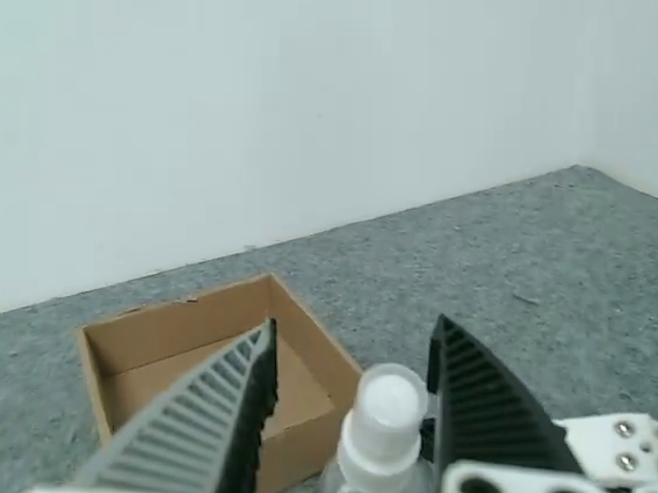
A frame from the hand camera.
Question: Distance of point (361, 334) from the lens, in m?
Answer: 0.461

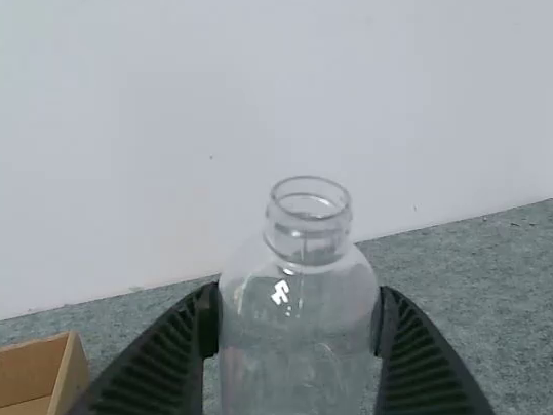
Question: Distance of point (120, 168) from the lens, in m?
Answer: 0.479

